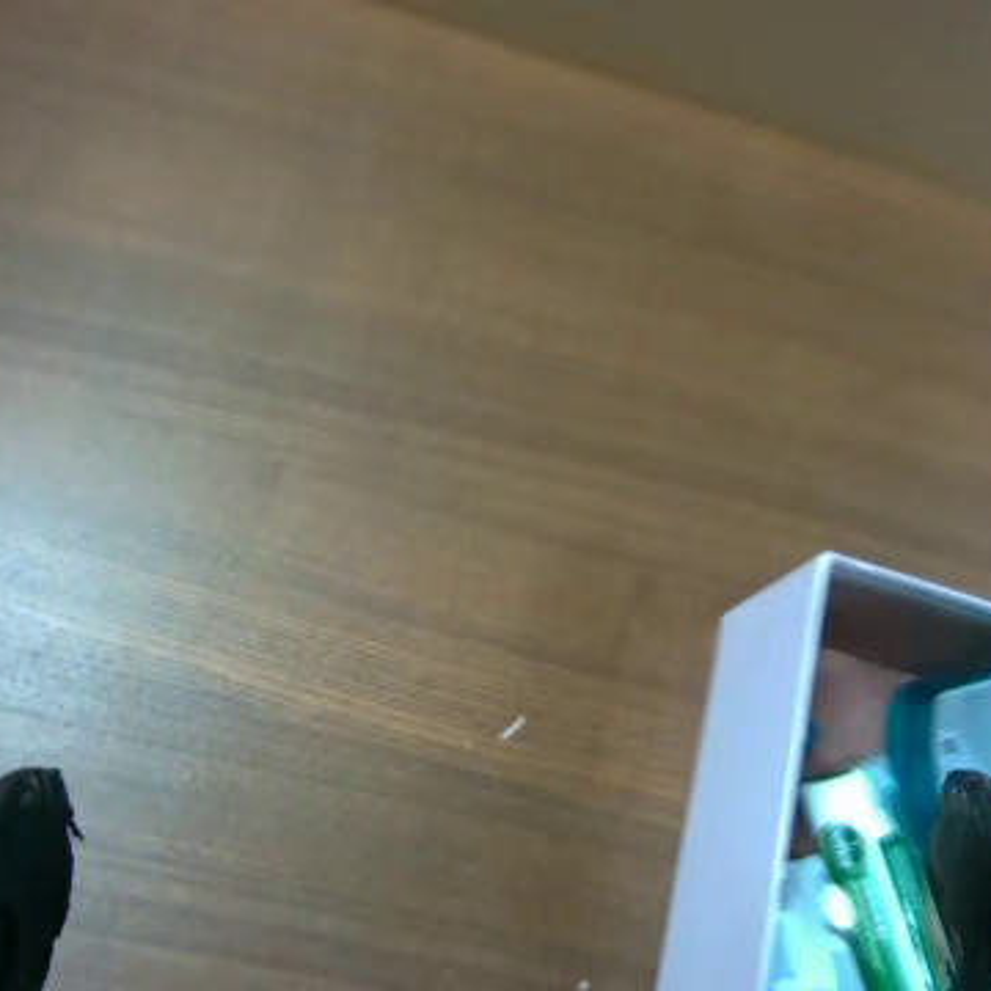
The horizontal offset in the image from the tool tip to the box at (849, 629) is 14.2 centimeters right.
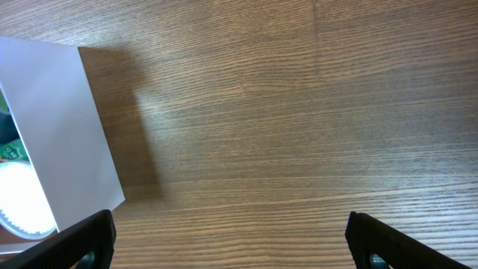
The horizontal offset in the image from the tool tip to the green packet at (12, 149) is 20.1 centimeters left.
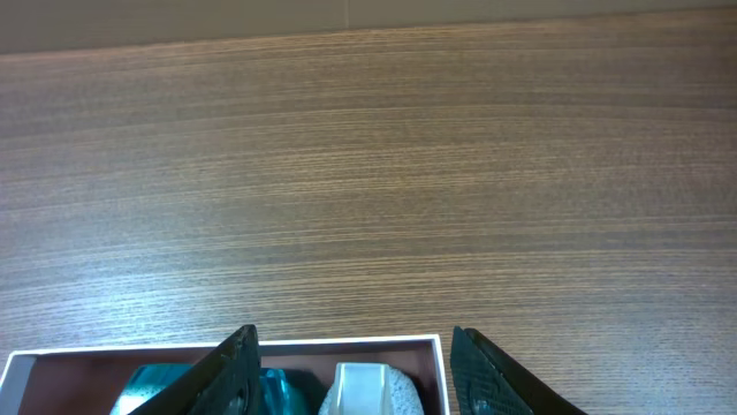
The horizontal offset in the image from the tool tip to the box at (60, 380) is 14.0 centimeters left.
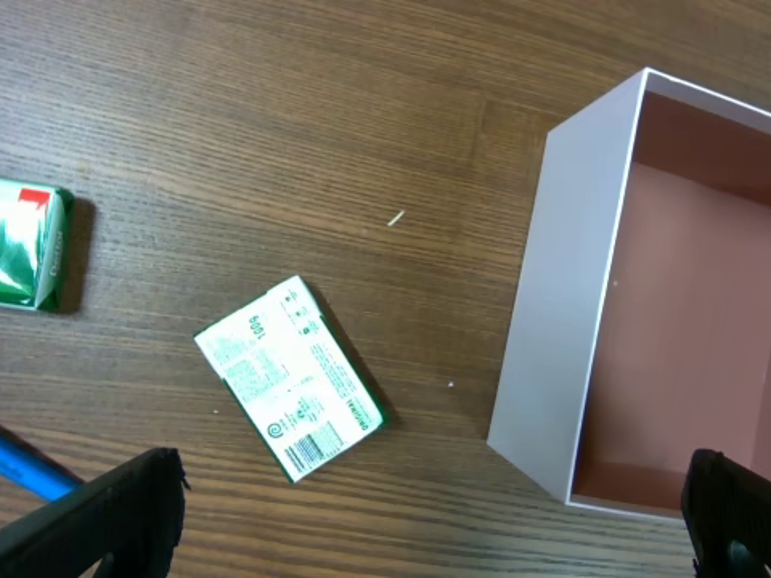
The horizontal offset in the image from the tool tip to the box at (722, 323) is 18.8 centimeters right.
